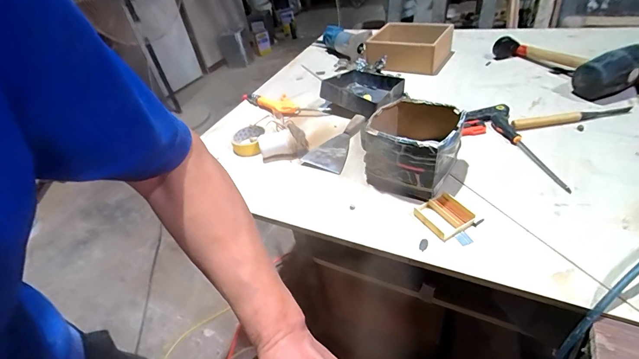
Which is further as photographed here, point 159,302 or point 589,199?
point 159,302

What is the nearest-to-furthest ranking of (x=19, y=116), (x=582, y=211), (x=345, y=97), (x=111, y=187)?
1. (x=19, y=116)
2. (x=582, y=211)
3. (x=345, y=97)
4. (x=111, y=187)

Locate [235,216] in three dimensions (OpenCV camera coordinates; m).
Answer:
(-0.090, 0.040, 0.356)

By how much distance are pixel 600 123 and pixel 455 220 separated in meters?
0.482

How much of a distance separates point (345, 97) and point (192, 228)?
1.851ft

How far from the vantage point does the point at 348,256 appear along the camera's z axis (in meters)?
0.891

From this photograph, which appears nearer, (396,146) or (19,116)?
(19,116)

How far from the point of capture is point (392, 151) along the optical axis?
22.04 inches

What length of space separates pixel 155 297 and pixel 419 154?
1.400m

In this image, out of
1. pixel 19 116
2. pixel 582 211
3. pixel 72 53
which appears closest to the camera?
pixel 19 116

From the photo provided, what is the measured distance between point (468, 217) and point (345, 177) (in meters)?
0.236

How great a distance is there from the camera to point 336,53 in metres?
1.166

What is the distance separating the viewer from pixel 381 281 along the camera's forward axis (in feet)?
2.850

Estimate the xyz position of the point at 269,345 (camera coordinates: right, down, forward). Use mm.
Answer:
(-48, 161, 320)

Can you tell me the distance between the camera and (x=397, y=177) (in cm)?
58.5

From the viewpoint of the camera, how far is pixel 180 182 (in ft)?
1.113

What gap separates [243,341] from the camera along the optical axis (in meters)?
1.246

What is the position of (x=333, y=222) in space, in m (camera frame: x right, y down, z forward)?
(0.029, 0.093, 0.713)

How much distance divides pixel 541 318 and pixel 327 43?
104.1 centimetres

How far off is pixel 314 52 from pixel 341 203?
779mm

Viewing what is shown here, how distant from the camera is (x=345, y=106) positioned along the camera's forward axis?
2.675 feet

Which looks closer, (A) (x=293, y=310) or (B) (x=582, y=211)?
(A) (x=293, y=310)

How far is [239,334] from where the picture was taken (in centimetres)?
125.4
